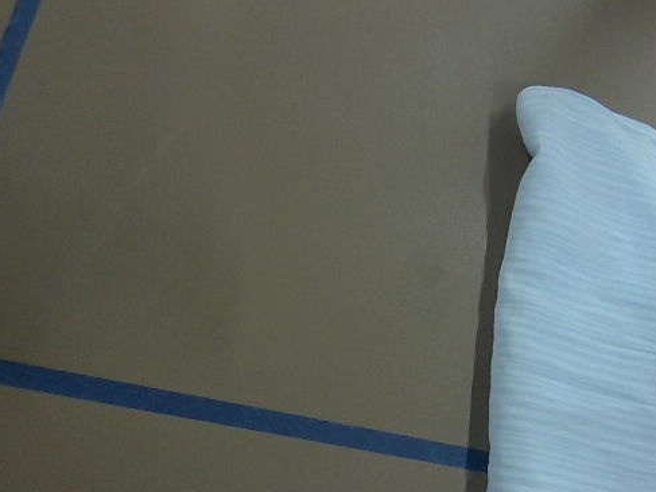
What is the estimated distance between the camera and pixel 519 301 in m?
0.31

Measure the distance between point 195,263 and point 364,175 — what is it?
0.319 ft

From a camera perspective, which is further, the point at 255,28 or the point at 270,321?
the point at 255,28

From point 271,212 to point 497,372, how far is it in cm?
13.4

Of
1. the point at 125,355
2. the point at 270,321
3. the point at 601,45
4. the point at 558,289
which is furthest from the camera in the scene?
the point at 601,45

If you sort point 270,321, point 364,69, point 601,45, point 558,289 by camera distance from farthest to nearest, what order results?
point 601,45 → point 364,69 → point 558,289 → point 270,321

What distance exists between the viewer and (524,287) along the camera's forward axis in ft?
1.04

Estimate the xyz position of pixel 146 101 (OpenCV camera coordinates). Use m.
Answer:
(-0.086, -0.068, 0.303)

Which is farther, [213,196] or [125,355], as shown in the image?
[213,196]

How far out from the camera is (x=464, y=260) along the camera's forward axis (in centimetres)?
32.3

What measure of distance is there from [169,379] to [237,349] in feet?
0.10

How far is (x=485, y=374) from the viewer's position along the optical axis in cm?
30.5

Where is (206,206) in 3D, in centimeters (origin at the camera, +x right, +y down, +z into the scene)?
(-5.6, -1.8, 29.5)

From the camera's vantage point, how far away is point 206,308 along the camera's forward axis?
280mm

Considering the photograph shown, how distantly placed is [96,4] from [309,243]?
0.16 m

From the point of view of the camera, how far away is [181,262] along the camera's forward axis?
28.3cm

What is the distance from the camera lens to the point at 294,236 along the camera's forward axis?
0.30m

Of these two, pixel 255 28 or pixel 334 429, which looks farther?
pixel 255 28

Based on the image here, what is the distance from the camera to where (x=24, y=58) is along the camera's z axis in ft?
0.96

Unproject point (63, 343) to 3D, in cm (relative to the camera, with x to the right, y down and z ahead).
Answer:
(-10.9, 4.0, 26.0)

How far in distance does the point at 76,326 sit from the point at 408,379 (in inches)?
5.89

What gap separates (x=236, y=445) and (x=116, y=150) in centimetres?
14.4

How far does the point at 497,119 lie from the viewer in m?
0.36
